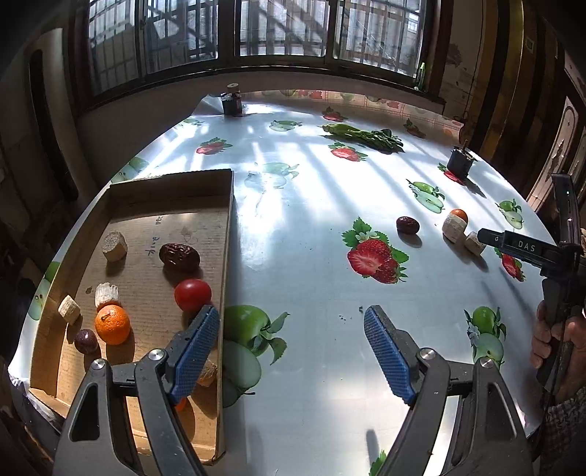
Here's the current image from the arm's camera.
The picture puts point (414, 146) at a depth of 0.488 metres.
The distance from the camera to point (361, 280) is 0.215 metres.
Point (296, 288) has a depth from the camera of 0.206 metres.
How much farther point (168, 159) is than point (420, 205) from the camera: 0.068 metres.
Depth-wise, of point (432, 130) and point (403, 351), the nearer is point (403, 351).
